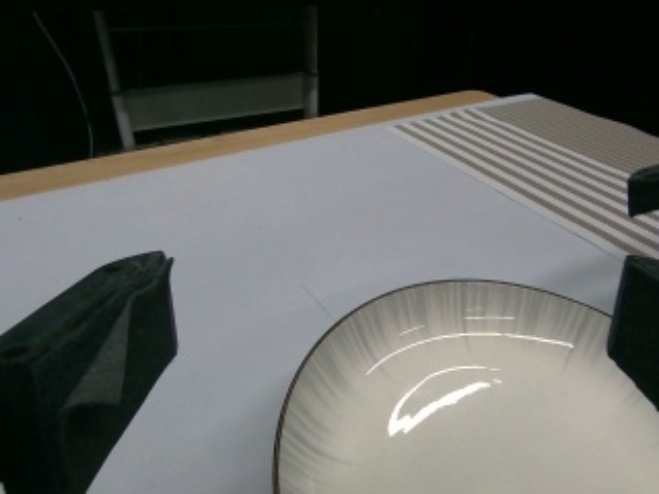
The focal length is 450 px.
How far from the camera would you say the plate at column 489, row 402 is? (Unit: millimeters) A rough figure will do. 214
Say which is nearer to the lens: the spot at pixel column 439, row 416 or the spot at pixel column 316, row 283. spot at pixel column 439, row 416
Estimate how far the plate at column 489, row 402 lies from the spot at pixel column 344, row 373 in the physical scene. (Unit: millimeters) A rough figure will do. 75
Please tell me the depth of the spot at pixel column 225, row 95 as seen from the camera. (Unit: millimeters) A rough figure will do. 1733
Please tell me the depth of the spot at pixel column 505, row 149 as seen from the camera. (Unit: millimeters) A rough figure will do. 487
Would you say the spot at pixel column 42, row 180 or the spot at pixel column 359, row 260 is farther from the camera? spot at pixel column 42, row 180
